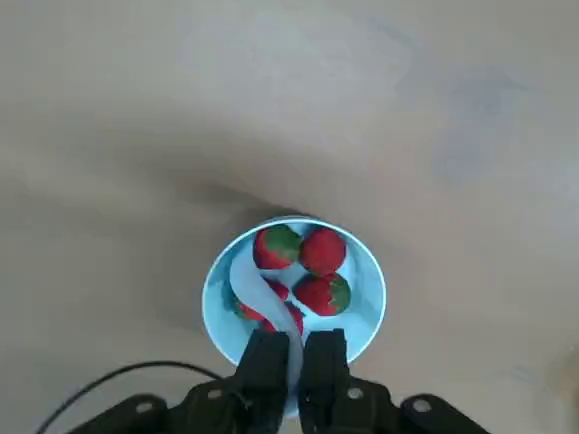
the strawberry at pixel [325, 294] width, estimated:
1.1 in.
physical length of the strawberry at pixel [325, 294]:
1.6 in.
